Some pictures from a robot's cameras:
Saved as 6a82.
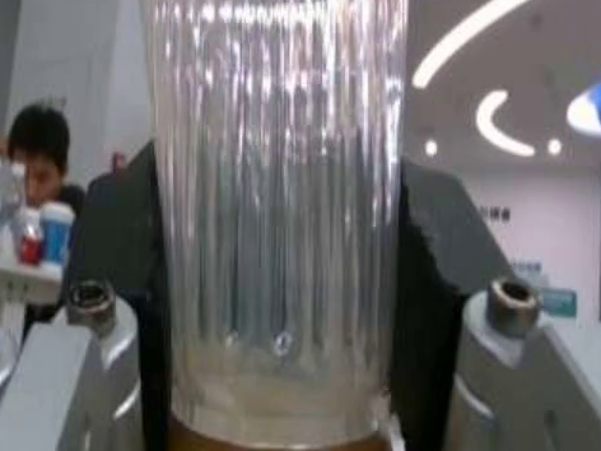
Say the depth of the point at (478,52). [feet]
17.6 ft
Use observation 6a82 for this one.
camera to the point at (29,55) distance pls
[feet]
10.9 ft
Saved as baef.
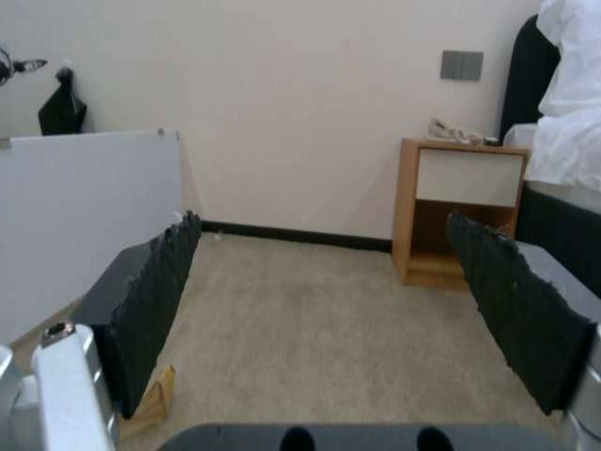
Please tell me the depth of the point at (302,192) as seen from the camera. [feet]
5.1 ft
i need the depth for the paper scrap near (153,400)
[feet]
2.1 ft
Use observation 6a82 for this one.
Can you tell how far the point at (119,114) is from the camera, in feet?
9.9 ft
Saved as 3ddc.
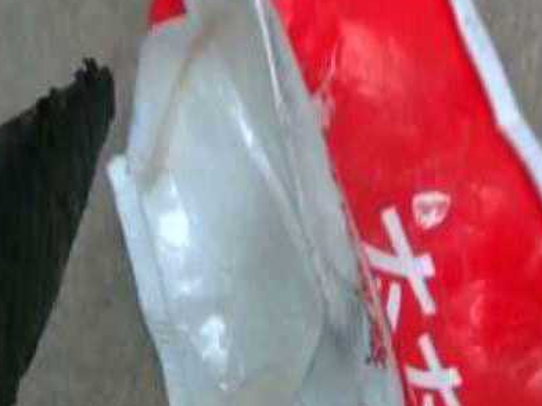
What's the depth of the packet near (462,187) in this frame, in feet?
0.5 ft
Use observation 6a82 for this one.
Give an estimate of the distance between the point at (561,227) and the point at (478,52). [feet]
7.2 ft
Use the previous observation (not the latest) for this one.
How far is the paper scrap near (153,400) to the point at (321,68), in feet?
4.0 ft
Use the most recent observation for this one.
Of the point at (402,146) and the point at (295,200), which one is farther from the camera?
the point at (402,146)
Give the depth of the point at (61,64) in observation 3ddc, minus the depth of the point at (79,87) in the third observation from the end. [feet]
-9.5 ft
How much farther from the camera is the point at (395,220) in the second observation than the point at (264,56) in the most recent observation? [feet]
4.3 ft
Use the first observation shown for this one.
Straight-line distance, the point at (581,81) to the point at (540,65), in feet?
1.3 ft
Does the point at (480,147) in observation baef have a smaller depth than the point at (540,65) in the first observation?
yes
